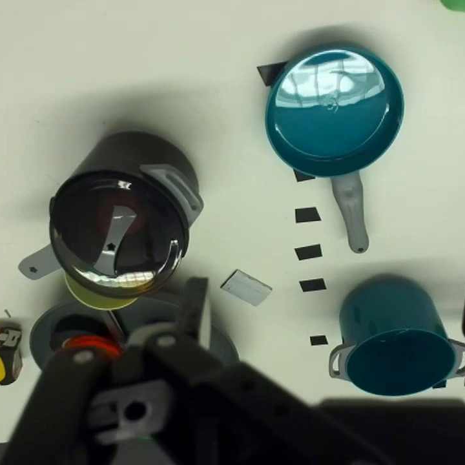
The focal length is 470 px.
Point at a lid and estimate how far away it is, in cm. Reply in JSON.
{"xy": [137, 248], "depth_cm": 40.8}
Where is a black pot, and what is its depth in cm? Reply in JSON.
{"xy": [137, 152], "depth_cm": 39.0}
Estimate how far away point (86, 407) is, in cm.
9.3
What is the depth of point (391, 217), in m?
0.49
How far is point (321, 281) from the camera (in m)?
0.55
